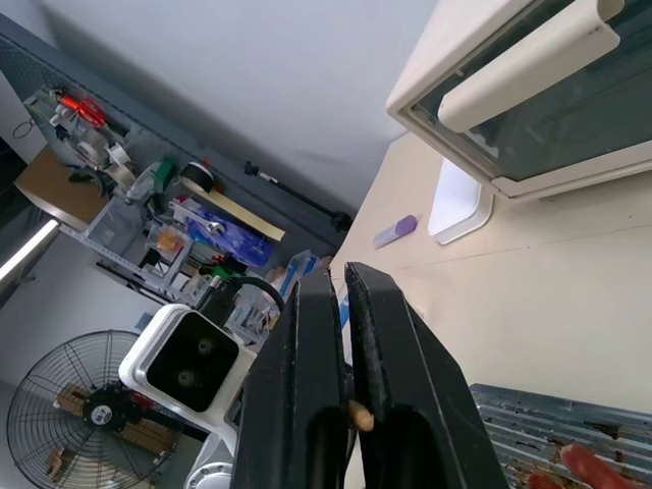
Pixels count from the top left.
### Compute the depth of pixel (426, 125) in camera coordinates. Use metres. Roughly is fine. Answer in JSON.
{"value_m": 0.37}

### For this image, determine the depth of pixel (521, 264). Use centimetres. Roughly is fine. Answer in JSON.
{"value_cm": 39}

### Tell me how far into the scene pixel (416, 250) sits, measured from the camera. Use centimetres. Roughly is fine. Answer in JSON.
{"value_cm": 59}

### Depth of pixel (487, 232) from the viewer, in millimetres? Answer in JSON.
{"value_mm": 460}

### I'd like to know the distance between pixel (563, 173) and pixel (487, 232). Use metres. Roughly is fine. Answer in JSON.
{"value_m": 0.14}

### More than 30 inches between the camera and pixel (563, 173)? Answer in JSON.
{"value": false}

